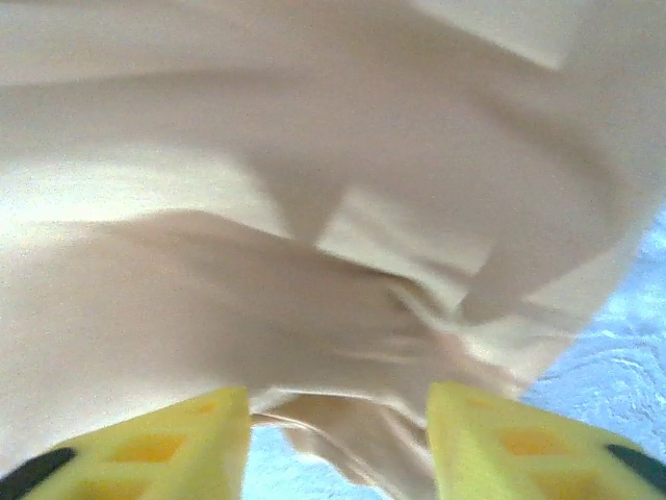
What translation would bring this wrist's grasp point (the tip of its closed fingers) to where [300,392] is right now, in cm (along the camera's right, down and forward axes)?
(-1.2, 1.0, 3.6)

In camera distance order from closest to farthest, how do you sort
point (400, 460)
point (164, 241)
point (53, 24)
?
1. point (53, 24)
2. point (164, 241)
3. point (400, 460)

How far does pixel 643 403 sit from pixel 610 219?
71 mm

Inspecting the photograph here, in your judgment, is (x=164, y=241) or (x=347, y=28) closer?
(x=347, y=28)

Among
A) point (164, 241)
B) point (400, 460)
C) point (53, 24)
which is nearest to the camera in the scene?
point (53, 24)

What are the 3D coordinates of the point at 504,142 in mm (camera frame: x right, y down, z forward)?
(44, -28, 105)

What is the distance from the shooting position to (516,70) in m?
0.10

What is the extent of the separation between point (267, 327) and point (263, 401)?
2.6cm

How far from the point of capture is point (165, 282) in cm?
12.0

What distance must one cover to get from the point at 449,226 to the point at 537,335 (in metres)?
0.05

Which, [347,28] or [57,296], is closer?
[347,28]

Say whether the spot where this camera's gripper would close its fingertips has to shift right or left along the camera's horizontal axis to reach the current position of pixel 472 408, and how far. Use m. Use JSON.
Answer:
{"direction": "right", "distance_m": 0.025}

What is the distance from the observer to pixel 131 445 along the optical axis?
0.07 m

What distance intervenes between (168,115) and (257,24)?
1.25 inches

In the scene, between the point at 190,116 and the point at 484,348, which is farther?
the point at 484,348

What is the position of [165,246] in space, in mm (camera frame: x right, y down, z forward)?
(-49, -1, 117)

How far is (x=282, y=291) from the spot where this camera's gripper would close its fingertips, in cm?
4.0

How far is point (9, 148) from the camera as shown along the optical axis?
103 mm

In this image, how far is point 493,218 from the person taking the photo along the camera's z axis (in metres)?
0.11

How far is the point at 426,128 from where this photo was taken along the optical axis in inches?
4.09

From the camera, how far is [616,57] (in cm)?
9.9

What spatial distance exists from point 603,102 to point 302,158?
7.8cm

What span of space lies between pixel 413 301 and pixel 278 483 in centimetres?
8.7

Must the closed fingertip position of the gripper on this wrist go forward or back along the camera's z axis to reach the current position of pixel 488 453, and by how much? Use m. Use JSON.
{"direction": "back", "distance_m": 0.032}

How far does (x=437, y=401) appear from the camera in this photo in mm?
85

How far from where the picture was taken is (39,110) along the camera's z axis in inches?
3.98

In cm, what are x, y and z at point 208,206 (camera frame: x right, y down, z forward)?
(-3.5, -1.2, 11.3)
